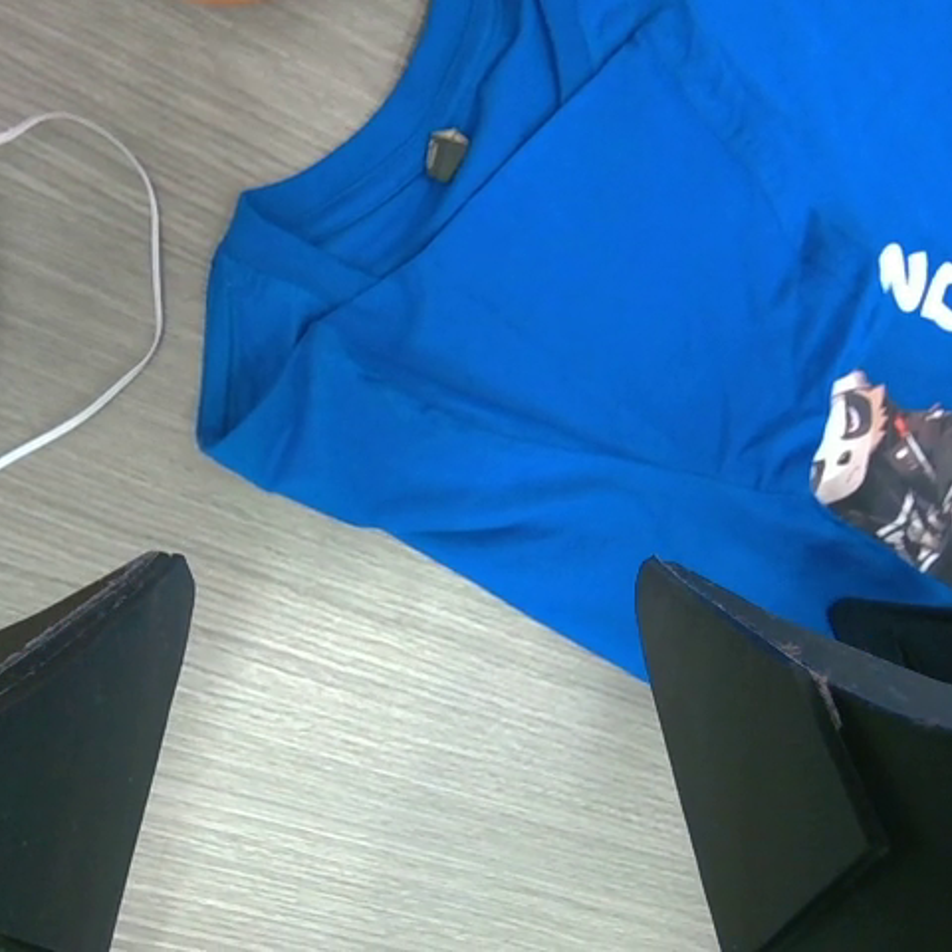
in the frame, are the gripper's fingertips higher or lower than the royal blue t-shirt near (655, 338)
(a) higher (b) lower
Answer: b
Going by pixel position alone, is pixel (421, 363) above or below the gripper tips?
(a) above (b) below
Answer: a
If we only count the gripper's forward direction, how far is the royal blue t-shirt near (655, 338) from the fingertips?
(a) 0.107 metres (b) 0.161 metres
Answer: b
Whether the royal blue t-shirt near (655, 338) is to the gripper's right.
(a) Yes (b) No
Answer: a
